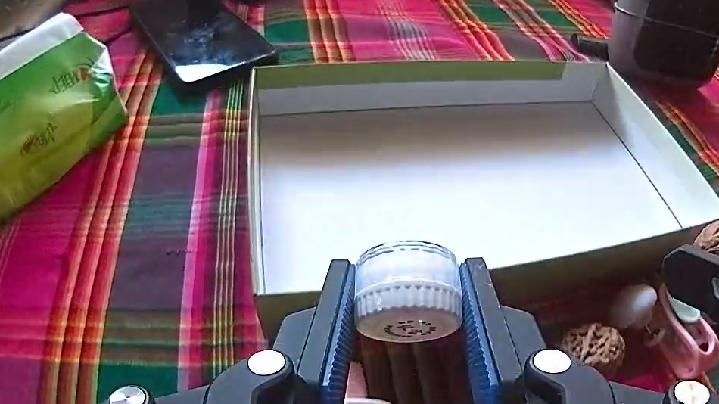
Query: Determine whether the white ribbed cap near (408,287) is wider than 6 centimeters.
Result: No
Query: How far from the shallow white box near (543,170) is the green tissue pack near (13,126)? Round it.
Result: 31 centimeters
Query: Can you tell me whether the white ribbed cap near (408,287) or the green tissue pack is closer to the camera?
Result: The white ribbed cap
